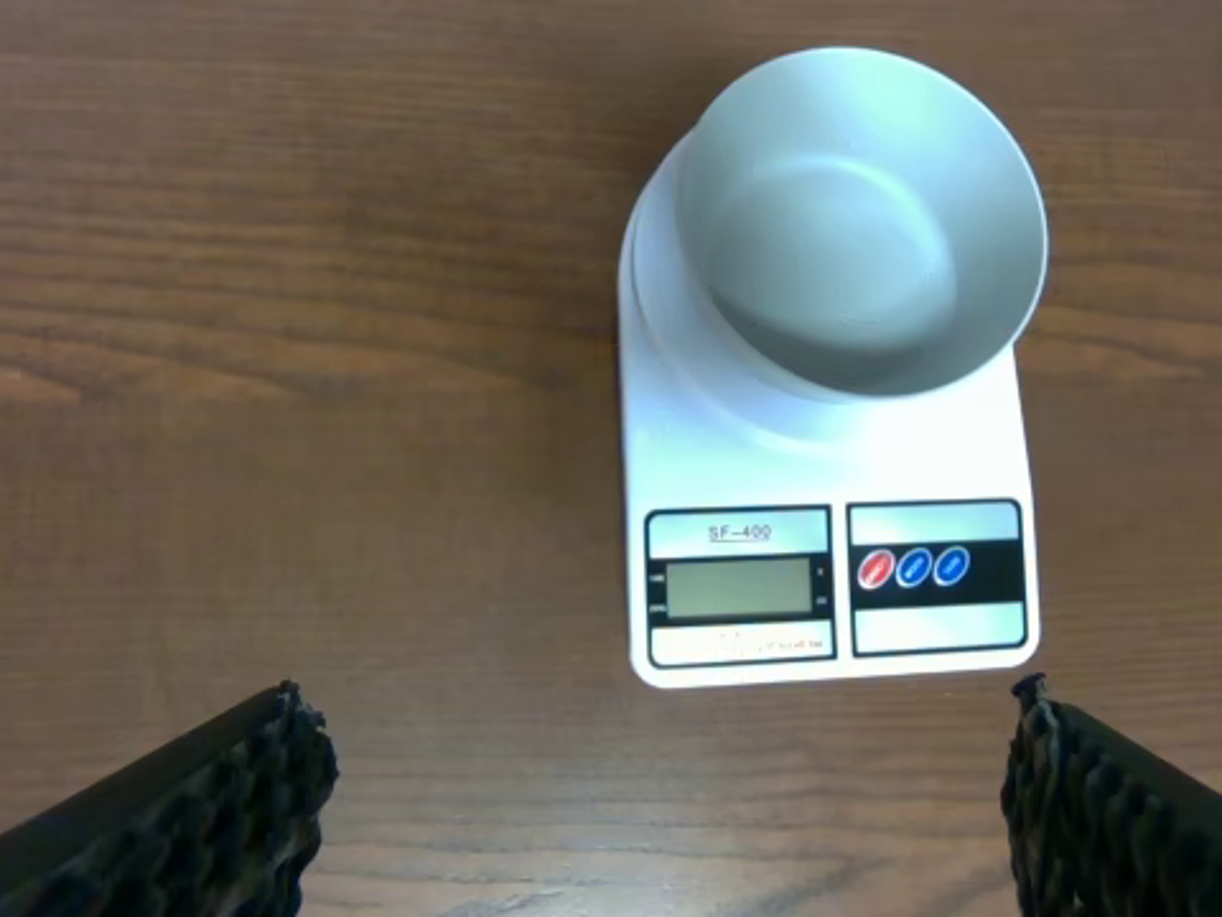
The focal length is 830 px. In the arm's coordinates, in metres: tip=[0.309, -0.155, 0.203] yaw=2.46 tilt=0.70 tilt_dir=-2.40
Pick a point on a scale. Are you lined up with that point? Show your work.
Scale: at (833, 505)
Going straight down, the gripper lands at: (598, 690)
Error right in the picture: about 0.081 m
Error up in the picture: about 0.065 m
Picture right, in the arm's axes = (cos(yaw), sin(yaw)) = (cos(2.46), sin(2.46)) = (-0.777, 0.630)
Picture up, in the arm's axes = (-sin(yaw), cos(yaw)) = (-0.630, -0.777)
Move = error right * picture right + error up * picture up = 0.081 * (-0.777, 0.630) + 0.065 * (-0.630, -0.777) = (-0.104, 0.001) m
New position = tip + move = (0.309, -0.155) + (-0.104, 0.001) = (0.205, -0.154) m
Distance to move = sqrt((-0.104)^2 + 0.001^2) = 0.104 m
Lined up (within 0.02 m)? 0.104 >= 0.02, so no
